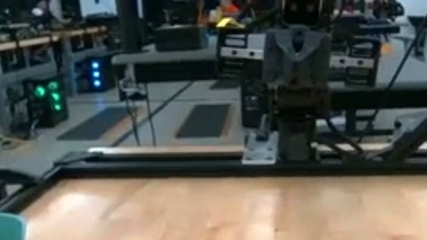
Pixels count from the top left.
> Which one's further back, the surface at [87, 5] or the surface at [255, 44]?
surface at [87, 5]
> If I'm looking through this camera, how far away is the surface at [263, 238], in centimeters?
54.2
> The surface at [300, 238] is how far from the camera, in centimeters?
53.5
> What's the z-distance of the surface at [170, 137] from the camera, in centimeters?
381.8
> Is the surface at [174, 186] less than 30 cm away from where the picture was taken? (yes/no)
No.
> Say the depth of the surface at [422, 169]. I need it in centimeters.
70.7
